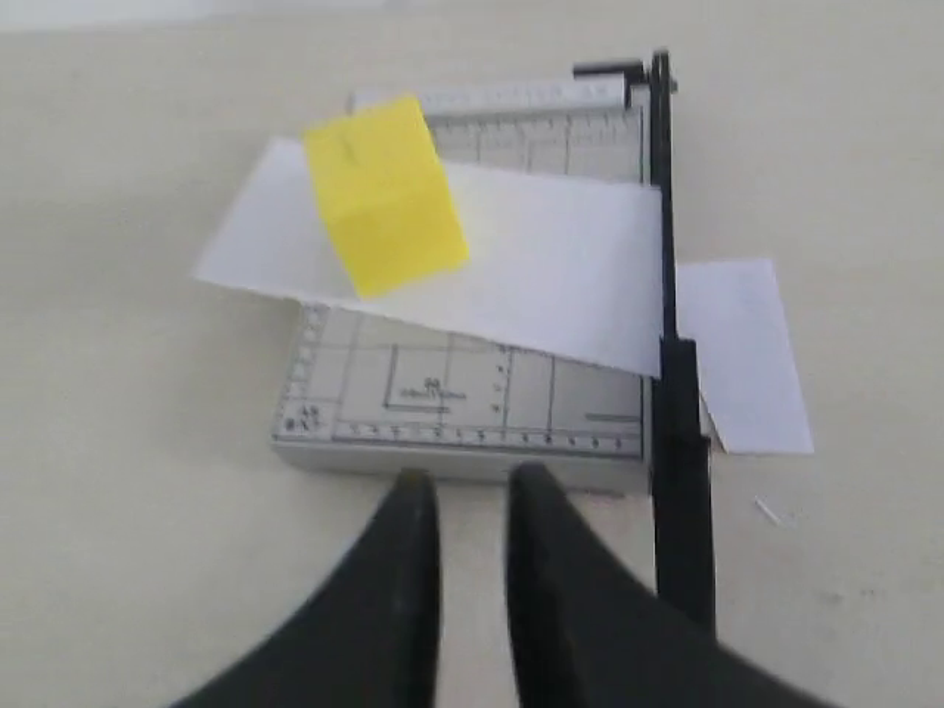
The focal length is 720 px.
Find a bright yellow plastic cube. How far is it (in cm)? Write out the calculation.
Pixel: (381, 188)
Edges: (354, 113), (412, 279)
Size in the image = √((412 − 354)² + (279 − 113)²) = 176 px
Actual size ≈ 8.6 cm
Distance = focal length × actual size ÷ size in the image = 720 × 8.6 ÷ 176 = 35.2 cm
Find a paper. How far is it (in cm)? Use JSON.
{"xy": [729, 303], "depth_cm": 37.4}
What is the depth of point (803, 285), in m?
0.371
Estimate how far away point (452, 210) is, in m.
0.344
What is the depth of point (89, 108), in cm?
58.1
